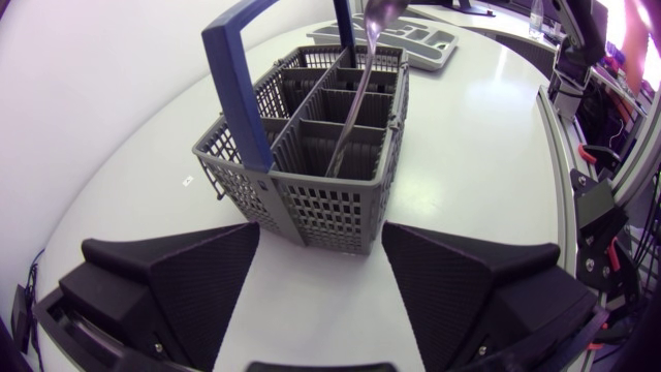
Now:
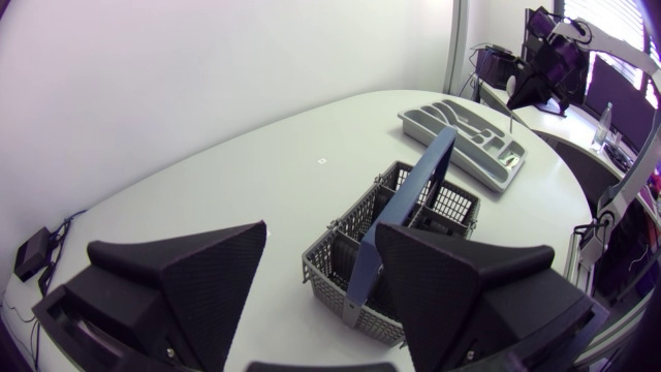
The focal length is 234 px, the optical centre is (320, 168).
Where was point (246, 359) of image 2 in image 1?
hidden
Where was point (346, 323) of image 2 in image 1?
[295, 242]
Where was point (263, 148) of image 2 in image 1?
[180, 110]
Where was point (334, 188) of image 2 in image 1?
hidden
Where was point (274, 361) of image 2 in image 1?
hidden
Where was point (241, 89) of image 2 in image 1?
[147, 64]
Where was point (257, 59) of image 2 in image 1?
[156, 31]
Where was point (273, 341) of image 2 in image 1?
hidden
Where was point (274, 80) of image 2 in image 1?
[177, 45]
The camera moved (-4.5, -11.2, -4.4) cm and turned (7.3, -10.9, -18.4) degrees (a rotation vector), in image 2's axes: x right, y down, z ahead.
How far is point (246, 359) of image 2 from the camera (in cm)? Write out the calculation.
In image 1: hidden, so can't triangulate
Estimated depth ≈ 22.6 cm
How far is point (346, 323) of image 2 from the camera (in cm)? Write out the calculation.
In image 1: (295, 242)
Lens distortion: too large to triangulate
Estimated depth ≈ 25.6 cm
